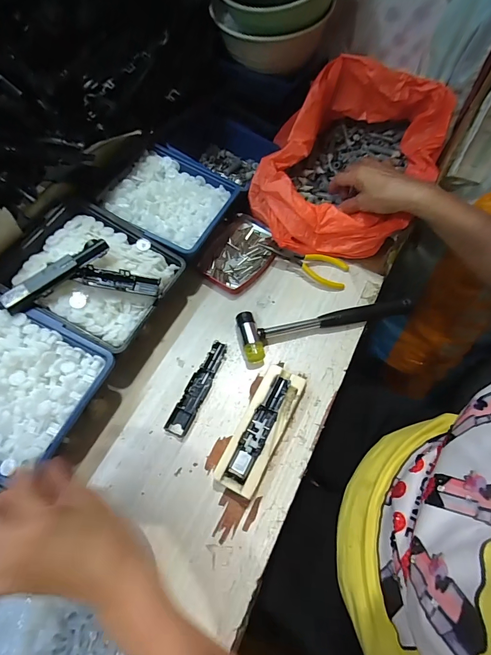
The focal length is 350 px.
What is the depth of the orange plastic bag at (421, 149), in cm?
47.7
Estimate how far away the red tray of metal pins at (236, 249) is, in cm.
49.0
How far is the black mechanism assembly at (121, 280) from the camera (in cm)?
39.0
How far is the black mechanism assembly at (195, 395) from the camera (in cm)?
40.5
